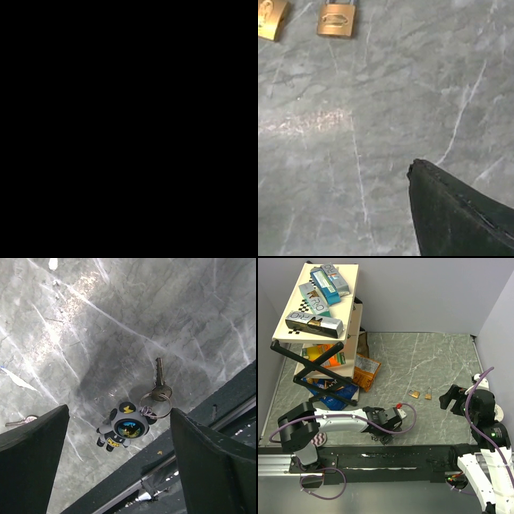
- How far away does point 416,187 sit from the point where this was shot?
A. 14.4 cm B. 22.8 cm
- A.
- What is the depth value of the short-shackled padlock at 260,16?
A. 37.0 cm B. 20.3 cm
- A.
- So is the long-shackled padlock at 340,10 further from the camera than 18 cm, would you say?
A. No B. Yes
- B.
- How much distance separates the camera from point 301,126?
A. 60.8 cm B. 36.8 cm
- B.
- what is distance between the short-shackled padlock at 260,16 and the long-shackled padlock at 340,10
A. 24.4 cm B. 7.1 cm C. 13.1 cm
- B.
